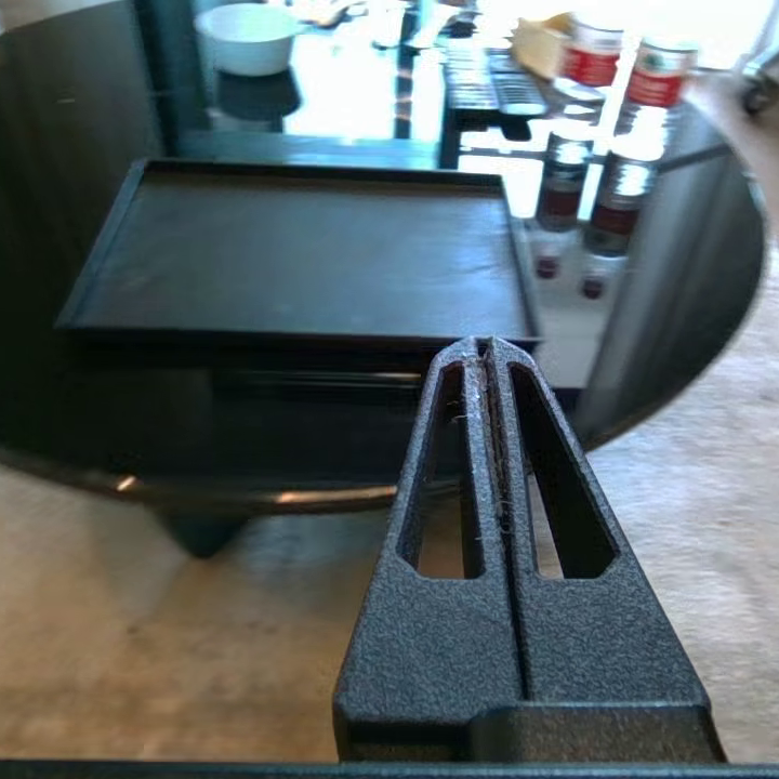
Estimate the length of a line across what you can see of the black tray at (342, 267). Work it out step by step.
Physical span ≈ 36.7 cm
Endpoints: (86, 260), (526, 273)
Span in the image = √((526 - 86)² + (273 - 260)²) = 440 px
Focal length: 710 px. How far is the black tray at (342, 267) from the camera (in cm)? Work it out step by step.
Depth = focal length × physical span / span in the image = 710 × 36.7 / 440 = 59.2 cm
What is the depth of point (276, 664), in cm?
82.0
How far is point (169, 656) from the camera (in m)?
0.818
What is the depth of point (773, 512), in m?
1.005
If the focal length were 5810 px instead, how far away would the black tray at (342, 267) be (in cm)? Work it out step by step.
Depth = focal length × physical span / span in the image = 5810 × 36.7 / 440 = 484.6 cm
